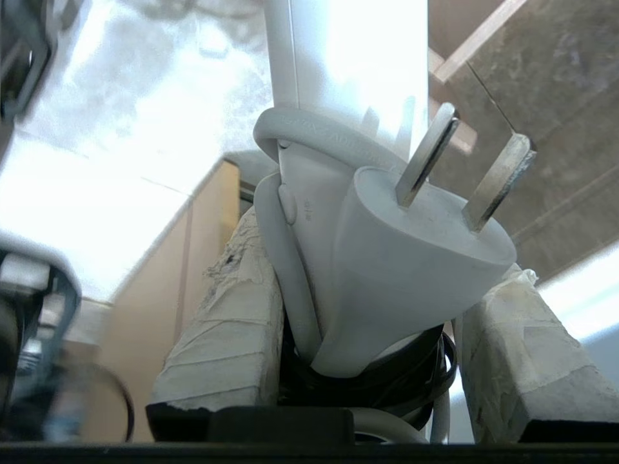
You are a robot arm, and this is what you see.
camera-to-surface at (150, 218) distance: 110.3 cm.
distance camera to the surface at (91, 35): 73.2 cm.
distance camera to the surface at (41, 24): 51.4 cm.
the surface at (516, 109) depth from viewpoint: 47.8 cm.
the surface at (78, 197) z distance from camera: 100.4 cm.
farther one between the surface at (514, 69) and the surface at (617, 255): The surface at (514, 69).
